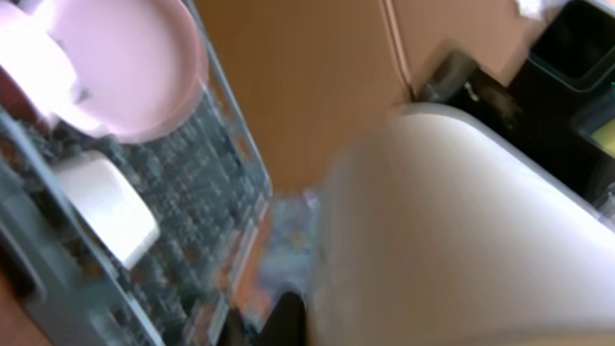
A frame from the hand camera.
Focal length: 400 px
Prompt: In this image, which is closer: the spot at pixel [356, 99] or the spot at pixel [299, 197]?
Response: The spot at pixel [356, 99] sits closer.

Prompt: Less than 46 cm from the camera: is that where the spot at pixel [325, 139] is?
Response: no

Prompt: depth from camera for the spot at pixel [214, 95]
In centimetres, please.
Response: Its depth is about 79.5 cm.

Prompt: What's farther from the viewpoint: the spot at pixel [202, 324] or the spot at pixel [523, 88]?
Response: It would be the spot at pixel [202, 324].

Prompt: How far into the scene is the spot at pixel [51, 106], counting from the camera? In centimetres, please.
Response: Around 32.4 cm.

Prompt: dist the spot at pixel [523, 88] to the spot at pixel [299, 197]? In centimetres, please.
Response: I get 84.1 cm.

